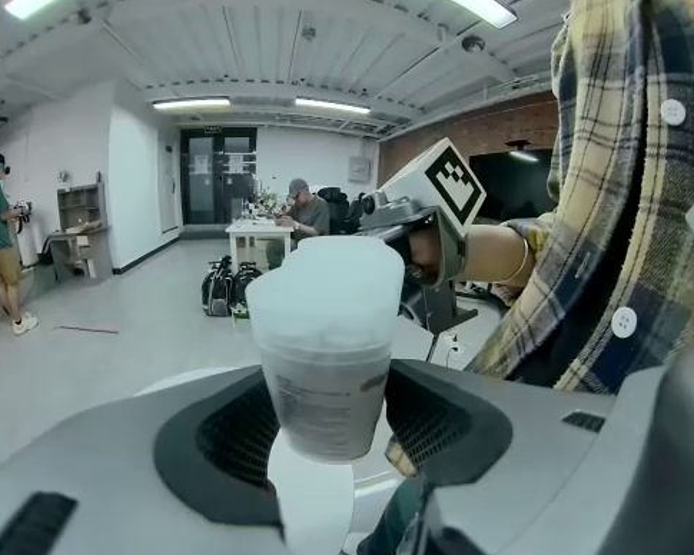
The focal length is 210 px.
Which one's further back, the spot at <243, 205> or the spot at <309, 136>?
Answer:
The spot at <309, 136>
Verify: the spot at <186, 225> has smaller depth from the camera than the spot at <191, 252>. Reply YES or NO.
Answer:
NO
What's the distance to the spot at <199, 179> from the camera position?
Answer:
3.89 m
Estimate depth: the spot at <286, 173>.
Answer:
4.31 m
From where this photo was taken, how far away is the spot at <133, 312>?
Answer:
1.51 m
